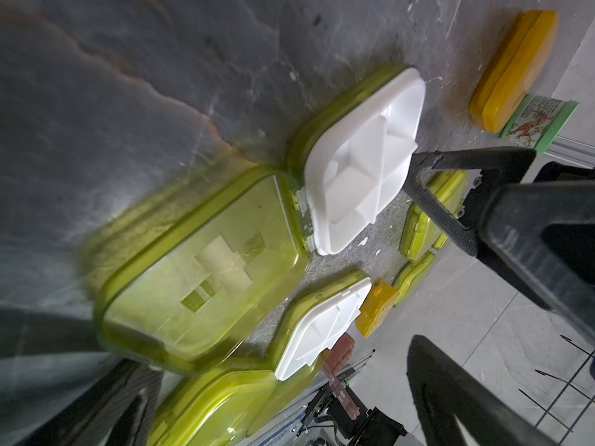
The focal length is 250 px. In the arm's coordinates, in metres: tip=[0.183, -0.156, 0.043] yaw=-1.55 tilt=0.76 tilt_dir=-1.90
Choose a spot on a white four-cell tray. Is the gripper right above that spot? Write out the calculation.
White four-cell tray: at (362, 170)
Where the gripper would land: (243, 302)
Offset right in the picture ≈ 0.060 m
Offset up in the picture ≈ 0.043 m
Picture right, in the arm's axes = (cos(yaw), sin(yaw)) = (cos(-1.55), sin(-1.55)) = (0.021, -1.000)
Picture up, in the arm's axes = (-sin(yaw), cos(yaw)) = (1.000, 0.021)
Move = offset right × picture right + offset up × picture up = 0.060 × (0.021, -1.000) + 0.043 × (1.000, 0.021) = (0.044, -0.059) m
New position = tip + move = (0.183, -0.156) + (0.044, -0.059) = (0.227, -0.215) m
Distance to move = √(0.044² + (-0.059)²) = 0.074 m
Lined up (within 0.02 m)? 0.074 ≥ 0.02, so no
